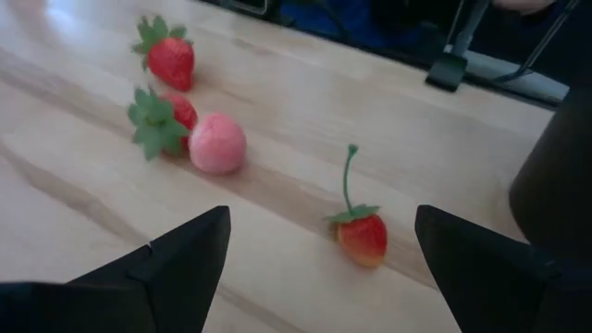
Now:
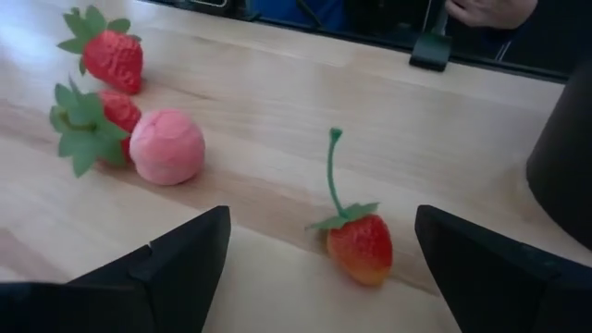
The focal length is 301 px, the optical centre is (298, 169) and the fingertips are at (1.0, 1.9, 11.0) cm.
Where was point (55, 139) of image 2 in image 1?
[126, 127]
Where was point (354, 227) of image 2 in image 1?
[360, 223]
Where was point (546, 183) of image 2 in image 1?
[523, 204]
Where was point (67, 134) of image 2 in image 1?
[142, 128]
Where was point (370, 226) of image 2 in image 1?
[372, 223]
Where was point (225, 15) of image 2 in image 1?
[264, 18]
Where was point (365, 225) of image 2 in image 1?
[368, 222]
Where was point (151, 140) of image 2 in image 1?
[209, 139]
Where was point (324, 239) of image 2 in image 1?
[336, 229]
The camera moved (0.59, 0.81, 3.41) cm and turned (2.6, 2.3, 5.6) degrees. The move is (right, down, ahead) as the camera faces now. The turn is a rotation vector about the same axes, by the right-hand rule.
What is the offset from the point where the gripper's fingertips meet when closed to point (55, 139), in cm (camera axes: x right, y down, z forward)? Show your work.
In image 1: (126, 127)
Lens distortion: small
With the camera's turn undone = (126, 127) rotated by (-2.6, -2.3, -5.6) degrees = (108, 158)
Shift in x = 108 - 55 = 53 px
Pixels from centre = 108 - 298 = -190 px
Depth = (focal length * move right - pixels from centre * move ahead) / shift = (301 * 0.59 - (-190) * 3.41) / 53 = (177.59 - (-647.9)) / 53 = 825.49 / 53 = 15.6 cm
Right of the camera ≈ -12.8 cm
Down from the camera ≈ -1.6 cm
From the fingertips = (right, down, depth) - fingertips = (-12.8, -1.6, 15.6) - (1.0, 1.9, 11.0) = (-13.8, -3.5, 4.6) cm
Between the fingers? no
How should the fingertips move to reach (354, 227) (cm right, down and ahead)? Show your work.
In image 1: (360, 223)
Lens distortion: small
With the camera's turn undone = (360, 223) rotated by (-2.6, -2.3, -5.6) degrees = (354, 231)
Shift in y = 231 - 227 = 4 px, too small to triangulate
Estimated depth ≈ 10.7 cm
Right of the camera = (x - centre x) * depth / focal length = (354 - 298) * 10.7 / 301 = 2.0 cm
Down from the camera = (y - centre y) * depth / focal length = (227 - 169) * 10.7 / 301 = 2.1 cm
From the fingertips = (right, down, depth) - fingertips = (2.0, 2.1, 10.7) - (1.0, 1.9, 11.0) = (1.0, 0.2, -0.3) cm
Between the fingers? yes
